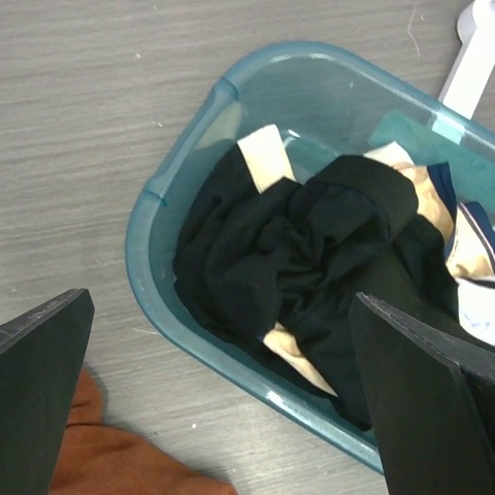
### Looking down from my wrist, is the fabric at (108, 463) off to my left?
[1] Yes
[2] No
[1]

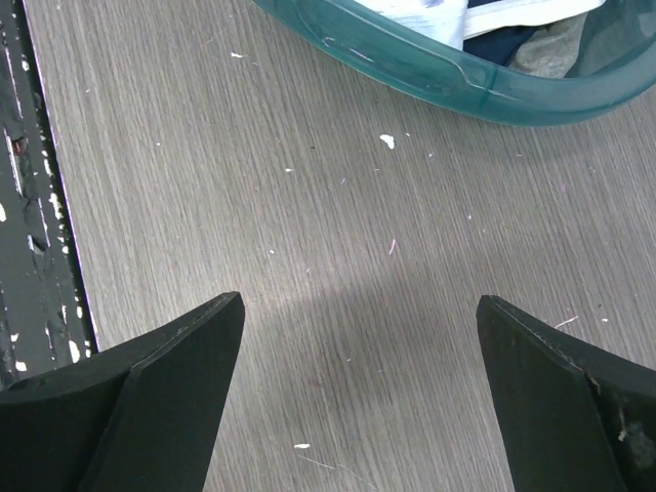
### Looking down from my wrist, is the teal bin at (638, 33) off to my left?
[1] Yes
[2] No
[2]

